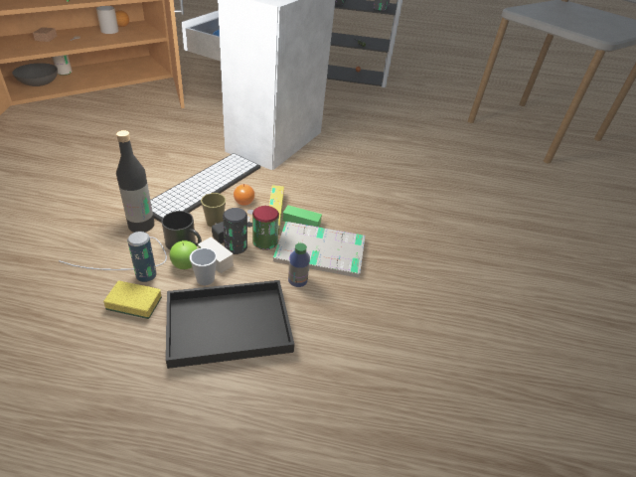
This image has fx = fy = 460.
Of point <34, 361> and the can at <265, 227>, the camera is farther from the can at <265, 227>.
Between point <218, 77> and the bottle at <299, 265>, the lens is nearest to the bottle at <299, 265>.
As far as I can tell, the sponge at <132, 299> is 1.08m from the camera.
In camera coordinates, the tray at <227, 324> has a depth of 1.09m.
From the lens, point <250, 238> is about 1.33m away.
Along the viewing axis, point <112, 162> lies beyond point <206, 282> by 0.40m.
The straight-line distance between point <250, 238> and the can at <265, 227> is 0.11m.
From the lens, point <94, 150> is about 1.62m away.
